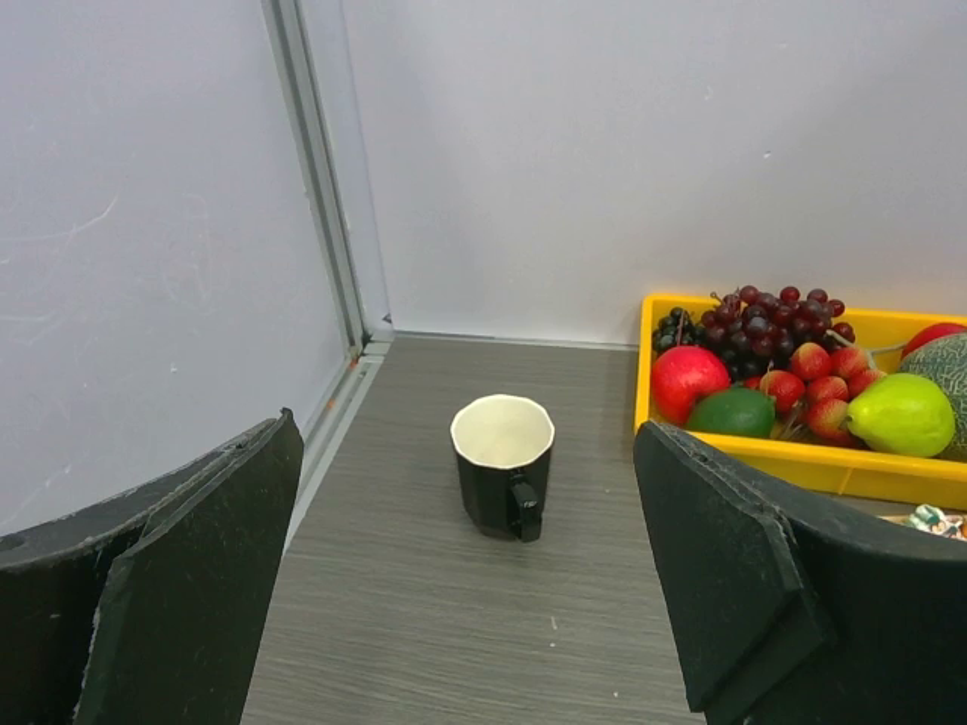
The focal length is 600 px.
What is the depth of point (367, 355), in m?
0.772
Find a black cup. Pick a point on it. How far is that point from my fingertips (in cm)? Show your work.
Where the fingertips would meet: pixel (471, 438), depth ≈ 14.9 cm
Black cup: pixel (502, 437), depth ≈ 51.2 cm
Forward = object depth - fingertip depth = 51.2 - 14.9 = 36.3 cm
Right of the fingertips ≈ 1.8 cm
Down from the fingertips ≈ 4.3 cm
Total distance = √(forward² + right² + down²) = √(36.3² + 1.8² + 4.3²) = 36.6 cm
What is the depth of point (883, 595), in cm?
6.1
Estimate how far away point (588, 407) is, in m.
0.654
